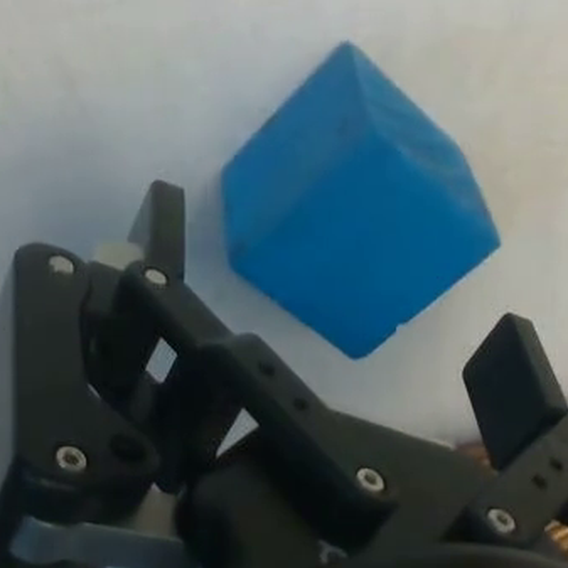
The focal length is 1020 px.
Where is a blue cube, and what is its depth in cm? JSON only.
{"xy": [359, 216], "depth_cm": 23.9}
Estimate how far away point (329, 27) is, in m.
0.27
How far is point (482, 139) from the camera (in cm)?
28.7
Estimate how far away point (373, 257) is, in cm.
24.7
